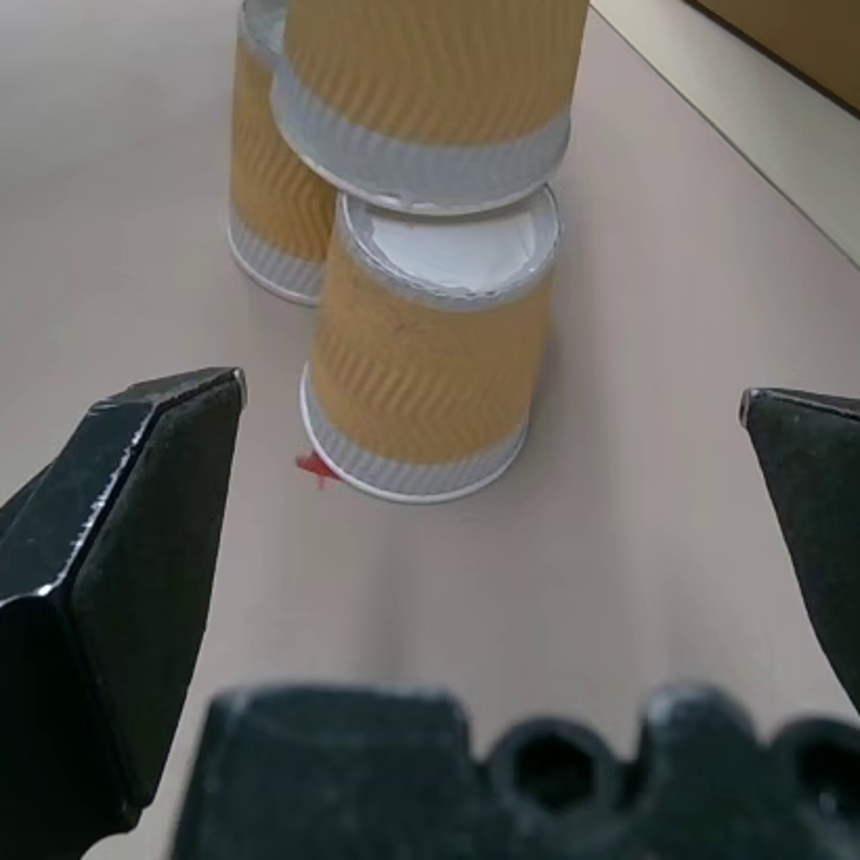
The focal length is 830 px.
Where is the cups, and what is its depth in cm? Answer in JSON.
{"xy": [420, 357], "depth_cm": 19.2}
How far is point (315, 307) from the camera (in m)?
0.27
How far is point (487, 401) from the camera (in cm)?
20.8
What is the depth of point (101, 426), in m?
0.07
